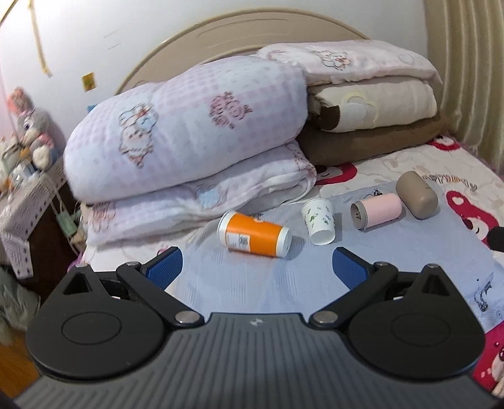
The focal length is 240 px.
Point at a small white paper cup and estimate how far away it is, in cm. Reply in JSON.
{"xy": [319, 221], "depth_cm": 44.6}
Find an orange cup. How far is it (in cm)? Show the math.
Position in the image: (254, 235)
Endpoints: (250, 253), (257, 219)
Size in the image = √((257 − 250)² + (253 − 219)²) = 35 px
Actual size ≈ 7.0 cm
Distance from the camera = focal length × actual size ÷ size in the image = 240 × 7.0 ÷ 35 = 48.0 cm
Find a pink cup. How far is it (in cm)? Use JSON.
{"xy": [376, 211], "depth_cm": 44.3}
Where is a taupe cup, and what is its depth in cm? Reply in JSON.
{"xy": [416, 194], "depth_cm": 43.5}
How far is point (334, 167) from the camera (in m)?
0.715
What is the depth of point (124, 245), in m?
0.562
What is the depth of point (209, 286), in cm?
42.9
